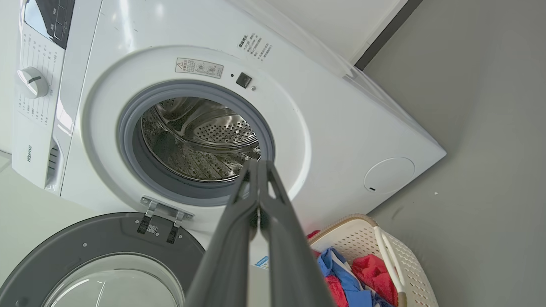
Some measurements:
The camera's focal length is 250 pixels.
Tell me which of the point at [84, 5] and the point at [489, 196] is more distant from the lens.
The point at [489, 196].

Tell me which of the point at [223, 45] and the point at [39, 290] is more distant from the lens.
The point at [39, 290].

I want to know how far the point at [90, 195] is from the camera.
0.568m.

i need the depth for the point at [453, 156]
0.570m.

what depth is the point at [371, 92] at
0.524m.

